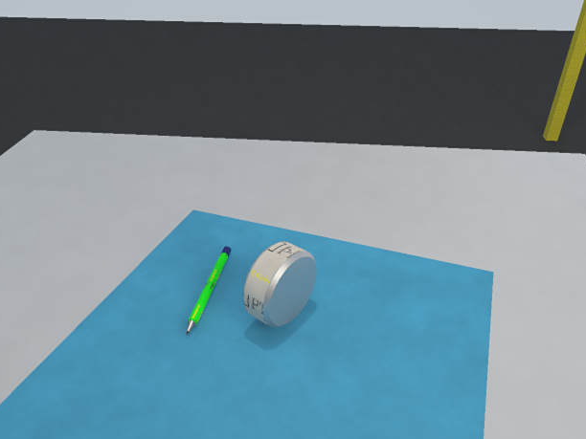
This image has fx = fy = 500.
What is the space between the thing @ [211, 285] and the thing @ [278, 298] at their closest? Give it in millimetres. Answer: 56 mm
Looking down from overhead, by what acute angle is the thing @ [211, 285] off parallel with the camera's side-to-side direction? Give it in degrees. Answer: 80 deg
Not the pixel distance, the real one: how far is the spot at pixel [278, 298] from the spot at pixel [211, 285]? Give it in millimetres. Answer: 111 mm
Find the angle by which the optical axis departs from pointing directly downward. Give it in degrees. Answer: 56 deg
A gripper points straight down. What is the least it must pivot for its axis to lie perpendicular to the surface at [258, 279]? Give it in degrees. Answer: 50 deg
